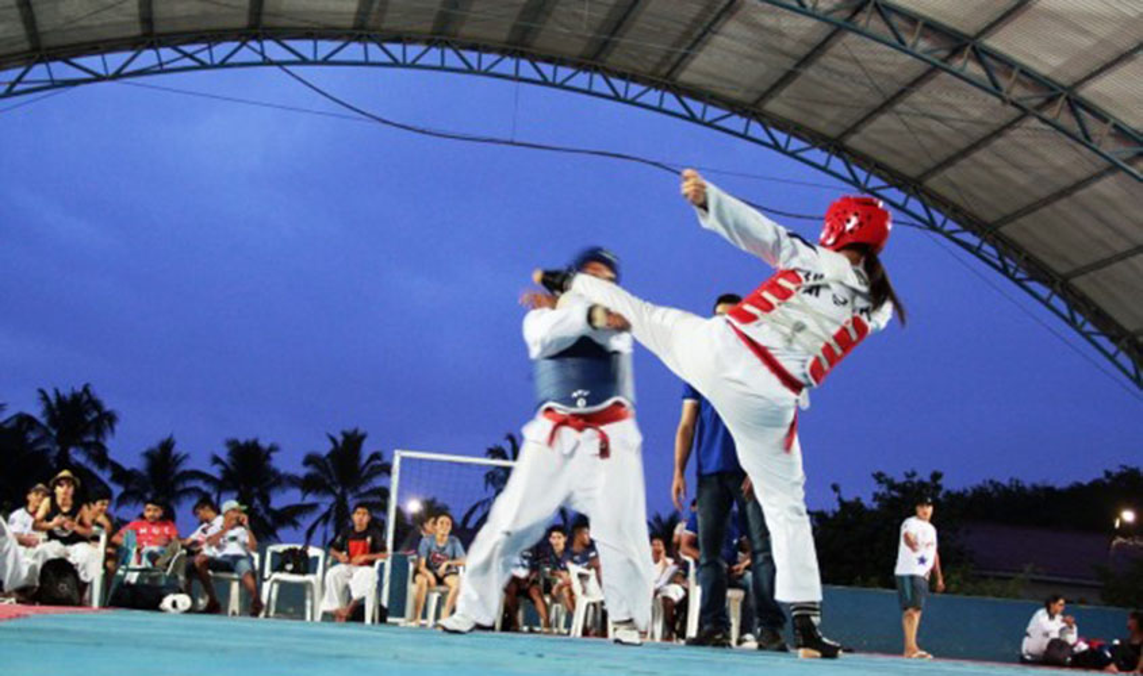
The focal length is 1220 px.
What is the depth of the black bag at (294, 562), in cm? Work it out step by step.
Opposite edges: (273, 568), (309, 568)
Actual span ≈ 33.8 cm
Span in pixels = 309 - 273 = 36 px
Depth = focal length · actual span / span in pixels = 1220 · 33.8 / 36 = 1145.4 cm
